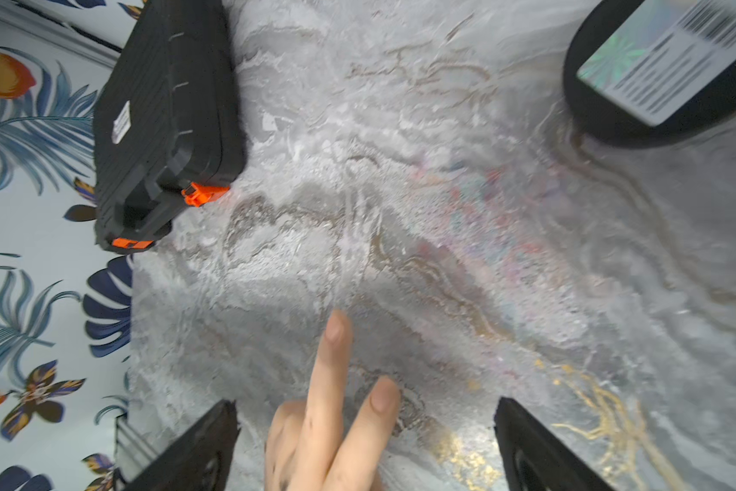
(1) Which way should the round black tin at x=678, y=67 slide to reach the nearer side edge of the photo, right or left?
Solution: right
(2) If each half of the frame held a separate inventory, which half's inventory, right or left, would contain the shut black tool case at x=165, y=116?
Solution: left
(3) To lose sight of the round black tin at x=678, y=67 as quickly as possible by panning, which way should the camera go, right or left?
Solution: left
